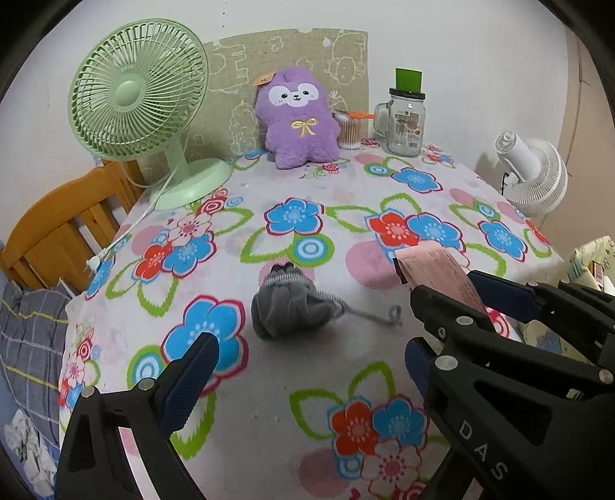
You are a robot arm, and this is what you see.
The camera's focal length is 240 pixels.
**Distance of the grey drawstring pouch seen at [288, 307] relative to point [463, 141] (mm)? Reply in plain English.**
Somewhere around 761 millimetres.

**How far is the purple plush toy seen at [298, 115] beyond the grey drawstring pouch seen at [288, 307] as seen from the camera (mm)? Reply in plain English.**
The purple plush toy seen at [298, 115] is 186 millimetres farther back.

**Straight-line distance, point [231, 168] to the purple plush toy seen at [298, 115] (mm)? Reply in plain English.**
Straight line: 169 millimetres.

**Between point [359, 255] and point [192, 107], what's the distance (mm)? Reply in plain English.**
Around 300 millimetres, point to point.

